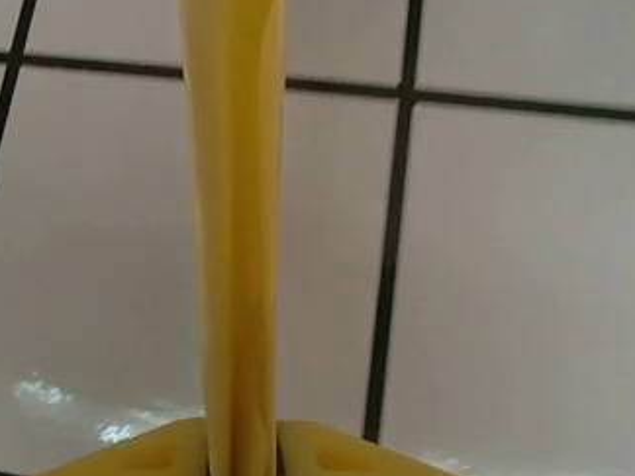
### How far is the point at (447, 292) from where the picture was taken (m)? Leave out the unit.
0.175

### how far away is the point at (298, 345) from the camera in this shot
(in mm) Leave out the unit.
174

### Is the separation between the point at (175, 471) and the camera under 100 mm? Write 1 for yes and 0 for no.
1

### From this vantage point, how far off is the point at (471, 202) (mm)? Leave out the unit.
179

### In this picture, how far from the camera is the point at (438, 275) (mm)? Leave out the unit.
176

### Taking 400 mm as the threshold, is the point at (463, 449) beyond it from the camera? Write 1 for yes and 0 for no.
0

